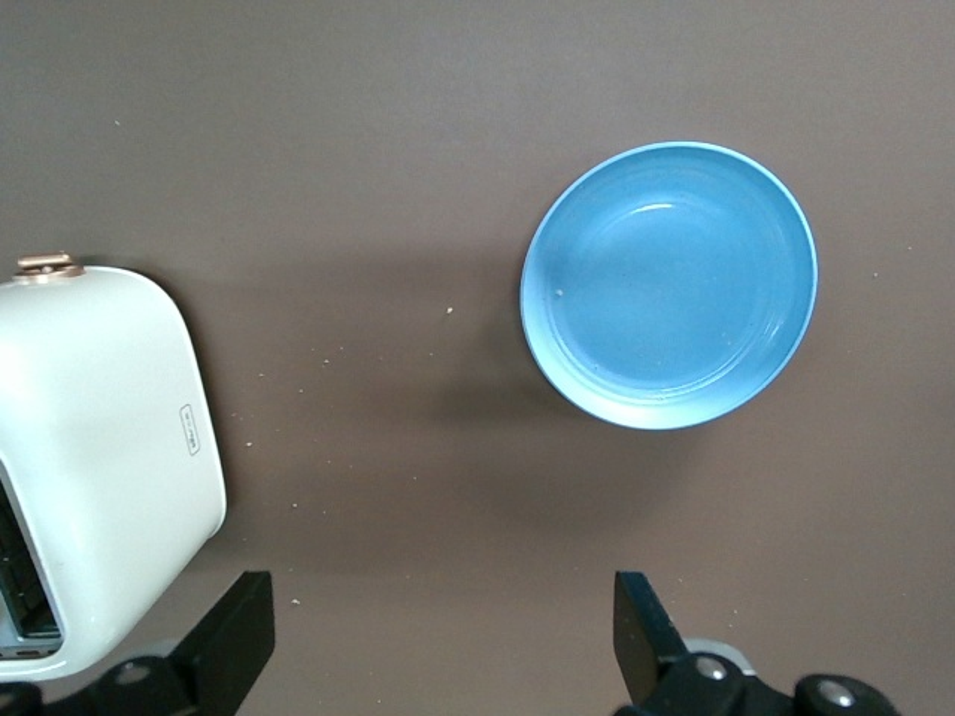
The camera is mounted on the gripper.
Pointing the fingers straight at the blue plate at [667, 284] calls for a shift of fourteen centimetres to the right and ten centimetres up.
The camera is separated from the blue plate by forty-one centimetres.
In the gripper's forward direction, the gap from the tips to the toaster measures seventeen centimetres.
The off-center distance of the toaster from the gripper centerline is twenty-one centimetres to the left.
